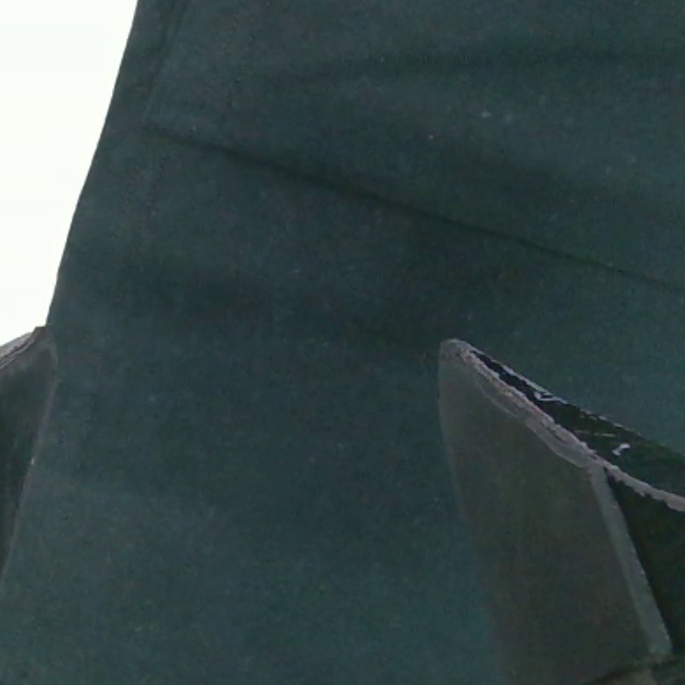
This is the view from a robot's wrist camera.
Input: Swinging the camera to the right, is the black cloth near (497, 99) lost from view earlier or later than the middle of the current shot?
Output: later
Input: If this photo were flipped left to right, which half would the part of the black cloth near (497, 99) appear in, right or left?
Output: left
